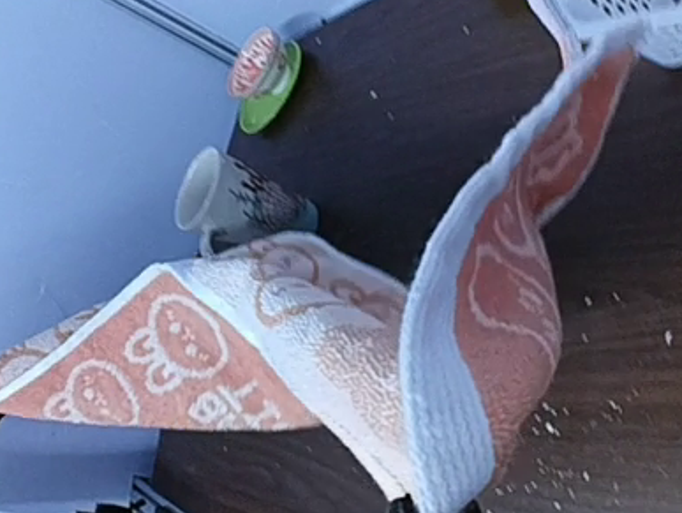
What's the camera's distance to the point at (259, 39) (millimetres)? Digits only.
815
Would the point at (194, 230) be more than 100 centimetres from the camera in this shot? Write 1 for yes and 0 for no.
0
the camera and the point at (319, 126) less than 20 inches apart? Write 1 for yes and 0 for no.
0
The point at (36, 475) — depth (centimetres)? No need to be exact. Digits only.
76
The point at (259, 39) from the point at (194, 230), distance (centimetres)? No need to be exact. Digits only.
35
